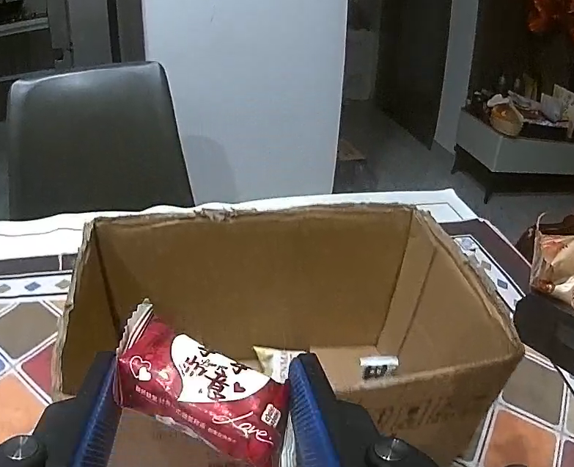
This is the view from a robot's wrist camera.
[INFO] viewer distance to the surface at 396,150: 2.8 m
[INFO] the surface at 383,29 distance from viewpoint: 3.3 m
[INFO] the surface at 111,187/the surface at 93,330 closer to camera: the surface at 93,330
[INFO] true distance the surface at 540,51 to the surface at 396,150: 1.2 m
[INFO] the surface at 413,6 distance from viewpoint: 2.8 m
